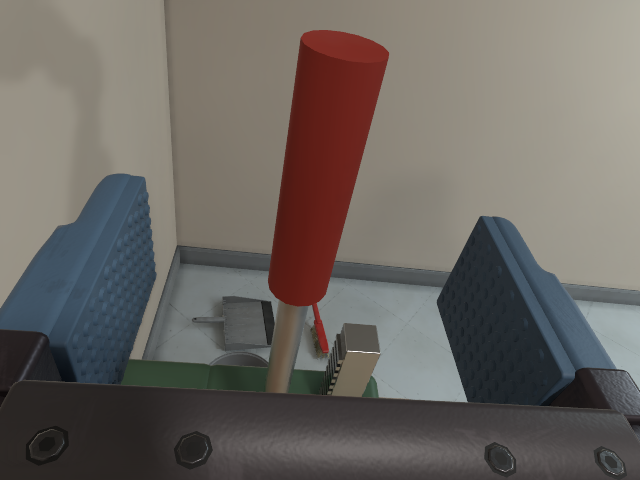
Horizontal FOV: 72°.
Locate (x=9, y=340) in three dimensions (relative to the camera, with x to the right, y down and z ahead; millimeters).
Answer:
(-49, 16, 70)

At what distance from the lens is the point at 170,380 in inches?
13.78

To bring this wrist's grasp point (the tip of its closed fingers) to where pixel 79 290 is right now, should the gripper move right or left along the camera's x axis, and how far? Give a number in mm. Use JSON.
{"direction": "left", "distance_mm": 42}

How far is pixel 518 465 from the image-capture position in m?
0.06

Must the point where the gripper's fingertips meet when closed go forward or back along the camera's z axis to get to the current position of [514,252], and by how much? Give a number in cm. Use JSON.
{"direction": "back", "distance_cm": 1.8}

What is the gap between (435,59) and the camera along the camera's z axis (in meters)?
1.50

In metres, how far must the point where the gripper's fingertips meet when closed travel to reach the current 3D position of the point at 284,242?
0.03

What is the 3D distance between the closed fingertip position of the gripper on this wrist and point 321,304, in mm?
1912

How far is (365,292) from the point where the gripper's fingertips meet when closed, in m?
2.02

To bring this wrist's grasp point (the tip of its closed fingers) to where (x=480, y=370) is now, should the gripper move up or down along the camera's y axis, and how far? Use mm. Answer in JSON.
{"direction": "down", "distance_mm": 32}

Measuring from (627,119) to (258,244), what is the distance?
156.9 cm

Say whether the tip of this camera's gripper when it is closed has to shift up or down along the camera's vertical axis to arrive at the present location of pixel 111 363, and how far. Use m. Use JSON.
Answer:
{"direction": "down", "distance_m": 0.025}

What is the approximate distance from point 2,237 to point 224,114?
1.08 metres

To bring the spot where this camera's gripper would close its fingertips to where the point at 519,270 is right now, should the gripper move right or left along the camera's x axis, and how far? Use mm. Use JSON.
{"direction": "right", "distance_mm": 52}

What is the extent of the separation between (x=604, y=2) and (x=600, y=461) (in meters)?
1.78

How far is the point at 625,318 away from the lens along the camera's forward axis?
2.31 meters

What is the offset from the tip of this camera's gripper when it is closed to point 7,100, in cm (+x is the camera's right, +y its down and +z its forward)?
(-42.8, -19.4, 47.6)

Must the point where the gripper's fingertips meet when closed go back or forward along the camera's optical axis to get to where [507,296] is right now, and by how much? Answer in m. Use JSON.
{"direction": "back", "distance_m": 0.024}

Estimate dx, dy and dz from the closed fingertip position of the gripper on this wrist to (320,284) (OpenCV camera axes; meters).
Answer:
(0.003, 0.016, 0.046)

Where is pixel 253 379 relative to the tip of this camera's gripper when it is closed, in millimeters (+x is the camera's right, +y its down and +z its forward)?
(-52, 113, 232)
